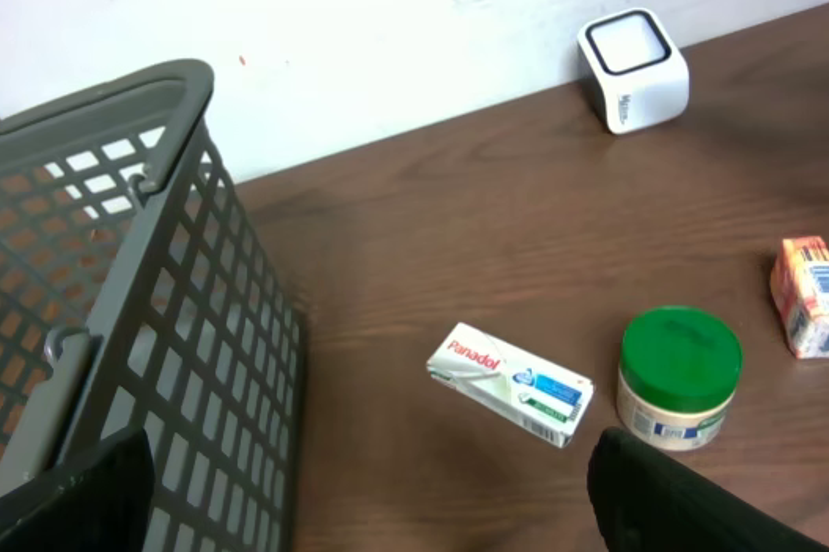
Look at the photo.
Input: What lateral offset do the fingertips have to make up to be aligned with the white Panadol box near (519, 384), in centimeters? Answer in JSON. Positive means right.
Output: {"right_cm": 11.2}
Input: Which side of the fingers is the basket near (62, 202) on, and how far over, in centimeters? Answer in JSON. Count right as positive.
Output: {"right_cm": -26.6}
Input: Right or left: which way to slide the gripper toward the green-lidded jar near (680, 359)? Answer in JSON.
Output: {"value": "right"}
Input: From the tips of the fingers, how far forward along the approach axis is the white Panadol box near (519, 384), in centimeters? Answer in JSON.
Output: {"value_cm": 24.0}
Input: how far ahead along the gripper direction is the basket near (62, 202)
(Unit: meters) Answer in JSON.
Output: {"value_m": 0.347}
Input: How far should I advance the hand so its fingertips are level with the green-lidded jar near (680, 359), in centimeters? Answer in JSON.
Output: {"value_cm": 18.3}
